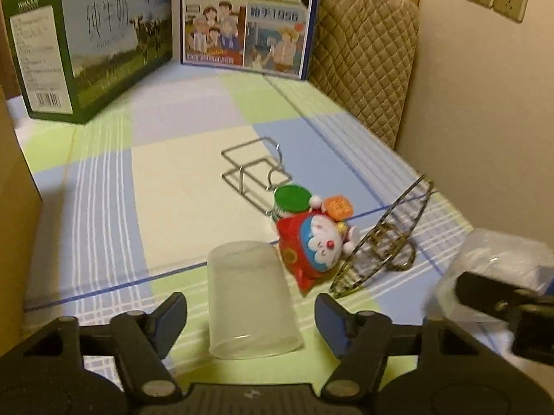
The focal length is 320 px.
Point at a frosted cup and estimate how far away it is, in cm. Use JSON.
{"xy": [260, 285], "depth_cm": 20.1}
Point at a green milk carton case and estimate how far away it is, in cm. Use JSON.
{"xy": [87, 33], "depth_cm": 29.9}
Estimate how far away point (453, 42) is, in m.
0.585
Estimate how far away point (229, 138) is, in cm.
34.8
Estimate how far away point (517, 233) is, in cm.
57.0
